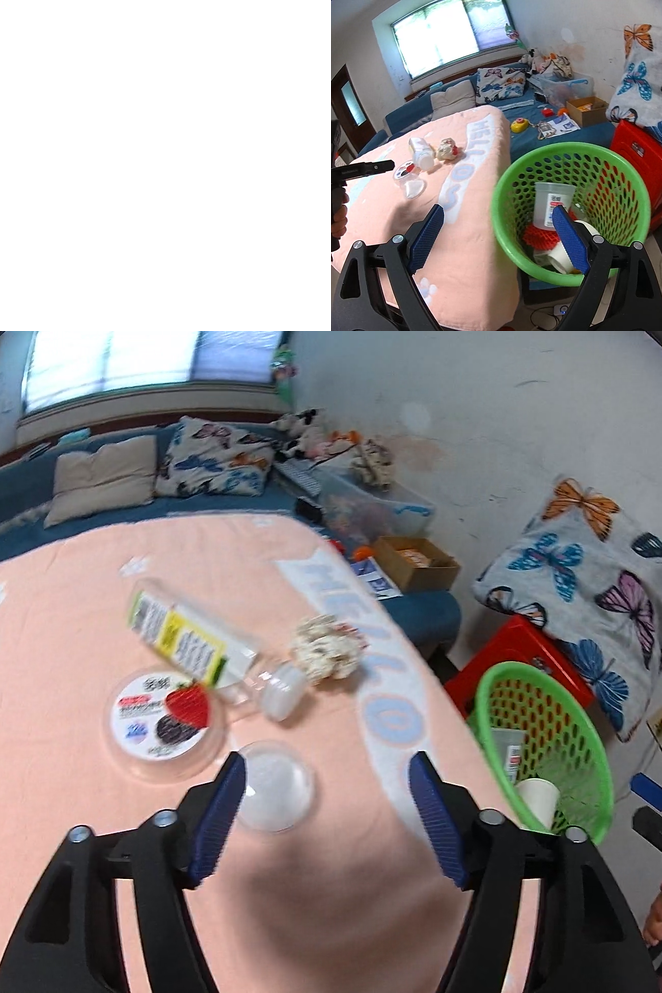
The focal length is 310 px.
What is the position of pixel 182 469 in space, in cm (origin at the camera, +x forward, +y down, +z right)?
(125.2, -99.5, -75.0)

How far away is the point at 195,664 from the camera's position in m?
0.21

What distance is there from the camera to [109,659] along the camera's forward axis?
228mm

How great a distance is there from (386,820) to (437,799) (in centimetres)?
13.5

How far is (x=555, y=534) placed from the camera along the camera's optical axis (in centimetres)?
60.5

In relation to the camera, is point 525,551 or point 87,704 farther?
point 525,551

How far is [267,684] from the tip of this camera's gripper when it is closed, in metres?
0.09

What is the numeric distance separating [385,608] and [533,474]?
68.8cm

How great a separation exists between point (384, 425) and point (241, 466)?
75.7cm

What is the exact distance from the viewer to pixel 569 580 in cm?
57.3

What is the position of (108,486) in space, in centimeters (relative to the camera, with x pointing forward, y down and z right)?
(107.6, -88.8, -108.5)

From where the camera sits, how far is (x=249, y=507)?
1277 millimetres

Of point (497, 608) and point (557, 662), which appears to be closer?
point (557, 662)

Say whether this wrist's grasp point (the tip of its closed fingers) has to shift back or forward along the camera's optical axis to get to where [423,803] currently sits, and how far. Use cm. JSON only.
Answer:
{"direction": "back", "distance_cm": 3.2}

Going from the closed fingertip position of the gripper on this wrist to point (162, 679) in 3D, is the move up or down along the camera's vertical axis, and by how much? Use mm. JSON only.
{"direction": "up", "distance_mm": 29}

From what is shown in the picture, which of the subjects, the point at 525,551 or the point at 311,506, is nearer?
the point at 525,551

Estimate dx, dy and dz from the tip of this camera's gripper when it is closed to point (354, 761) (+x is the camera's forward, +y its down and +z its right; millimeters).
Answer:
(99, 34, 21)

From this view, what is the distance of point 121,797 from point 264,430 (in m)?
1.98

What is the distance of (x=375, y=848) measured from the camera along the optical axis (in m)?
0.18

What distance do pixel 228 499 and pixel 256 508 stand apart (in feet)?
0.65

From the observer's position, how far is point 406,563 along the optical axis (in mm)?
970

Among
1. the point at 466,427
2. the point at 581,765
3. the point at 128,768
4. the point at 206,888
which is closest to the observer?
the point at 206,888

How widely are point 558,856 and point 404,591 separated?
3.310 ft

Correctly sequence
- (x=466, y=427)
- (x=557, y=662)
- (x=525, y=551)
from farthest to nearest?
(x=466, y=427), (x=525, y=551), (x=557, y=662)

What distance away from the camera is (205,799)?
0.08 m

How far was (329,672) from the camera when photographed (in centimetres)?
24.1

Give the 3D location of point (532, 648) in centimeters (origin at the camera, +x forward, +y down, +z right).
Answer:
(59.5, -3.5, 44.8)
